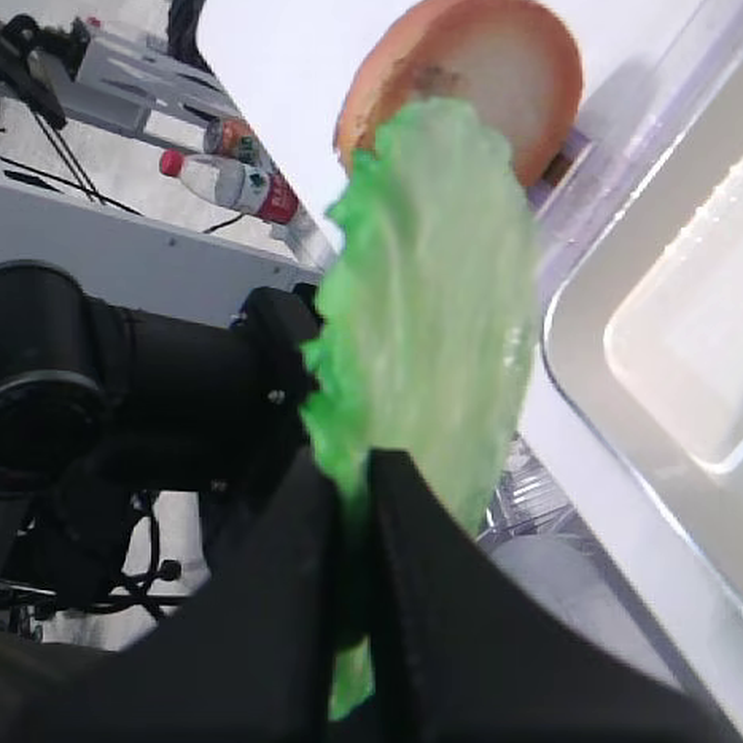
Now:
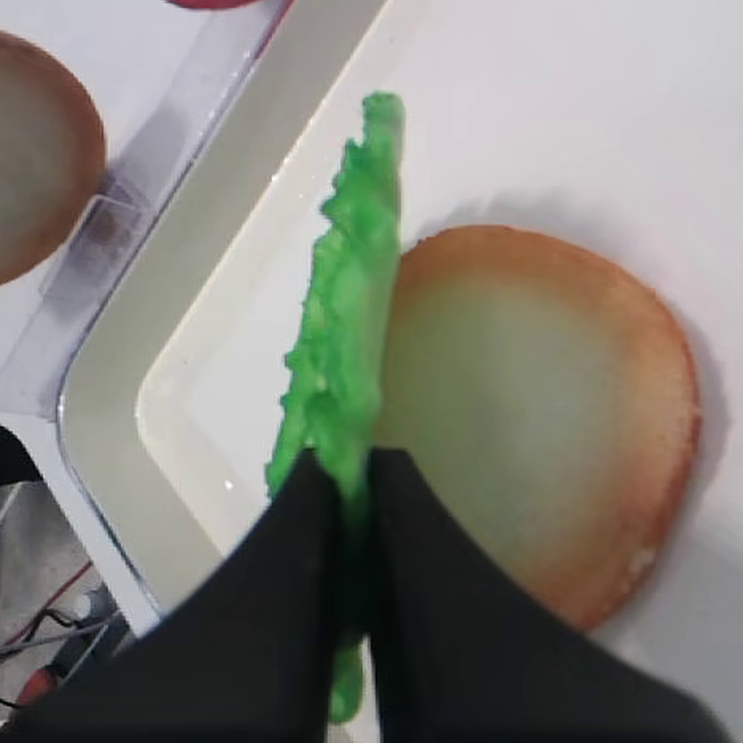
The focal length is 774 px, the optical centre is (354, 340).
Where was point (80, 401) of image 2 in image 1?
[565, 322]
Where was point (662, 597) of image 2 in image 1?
out of view
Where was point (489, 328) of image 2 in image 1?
out of view
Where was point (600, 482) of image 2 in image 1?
out of view
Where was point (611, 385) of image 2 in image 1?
out of view
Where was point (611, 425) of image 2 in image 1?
out of view
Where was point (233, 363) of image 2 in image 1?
[720, 297]
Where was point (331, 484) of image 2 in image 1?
on the gripper
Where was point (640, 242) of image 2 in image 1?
out of view
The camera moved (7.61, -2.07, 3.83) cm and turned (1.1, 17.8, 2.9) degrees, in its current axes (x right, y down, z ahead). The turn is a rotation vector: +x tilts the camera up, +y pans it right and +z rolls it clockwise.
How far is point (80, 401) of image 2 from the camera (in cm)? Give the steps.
In image 1: (565, 322)
Lens distortion: small
Without the rotation = (565, 322) rotated by (-1.1, -17.8, -2.9) degrees = (319, 333)
Shift in x = 319 - 80 = 239 px
Pixels from centre = 319 - 354 = -35 px
Depth = (focal length · move right - pixels from centre · move ahead) / shift = (774 · 7.61 - (-35) · 3.83) / 239 = (5890.14 - (-134.05)) / 239 = 6024.19 / 239 = 25.2 cm
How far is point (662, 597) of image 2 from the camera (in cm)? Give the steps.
In image 1: out of view, so can't triangulate
Depth by eye ≈ 17.0 cm
